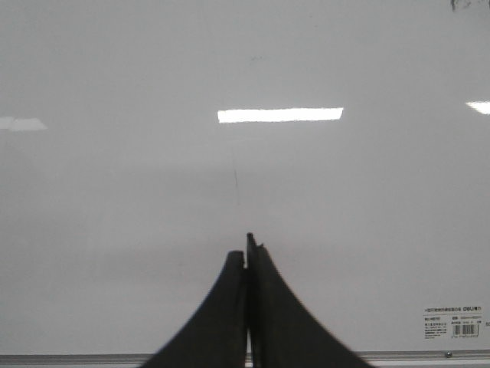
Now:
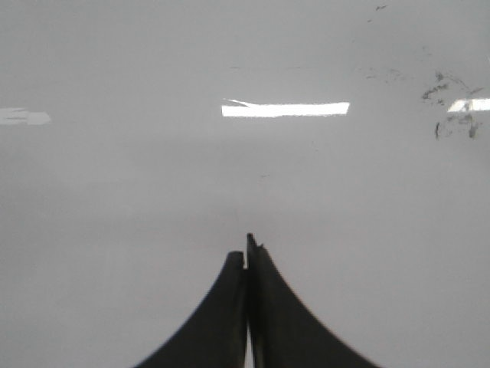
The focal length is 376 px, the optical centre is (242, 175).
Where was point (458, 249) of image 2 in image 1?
[480, 143]
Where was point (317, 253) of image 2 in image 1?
[317, 151]
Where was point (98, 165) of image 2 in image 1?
[62, 49]
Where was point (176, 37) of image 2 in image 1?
out of view
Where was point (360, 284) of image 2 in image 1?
[368, 188]
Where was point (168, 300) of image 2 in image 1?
[144, 211]
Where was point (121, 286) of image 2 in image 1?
[90, 194]
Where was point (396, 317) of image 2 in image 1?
[410, 227]
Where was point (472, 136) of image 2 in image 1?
out of view
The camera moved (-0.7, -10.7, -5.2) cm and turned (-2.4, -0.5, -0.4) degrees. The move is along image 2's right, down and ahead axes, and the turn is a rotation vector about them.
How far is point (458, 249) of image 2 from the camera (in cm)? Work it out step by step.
Same point in image 1: (480, 143)
Lens distortion: small
With the camera's turn undone = (480, 143) rotated by (2.4, 0.5, 0.4) degrees = (486, 129)
Disparity in y = 129 - 249 = -120 px
Pixels from centre = 129 - 175 = -46 px
Depth = (focal length * move down - pixels from centre * move ahead) / disparity = (376 * (-10.7) - (-46) * (-5.2)) / (-120) = (-4023.2 - 239.2) / (-120) = -4262.4 / (-120) = 35.5 cm
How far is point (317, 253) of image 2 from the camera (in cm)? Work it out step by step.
Same point in image 1: (317, 151)
Lens distortion: small
With the camera's turn undone = (317, 151) rotated by (2.4, 0.5, 0.4) degrees = (321, 136)
Disparity in y = 136 - 253 = -117 px
Pixels from centre = 136 - 175 = -39 px
Depth = (focal length * move down - pixels from centre * move ahead) / disparity = (376 * (-10.7) - (-39) * (-5.2)) / (-117) = (-4023.2 - 202.8) / (-117) = -4226 / (-117) = 36.1 cm
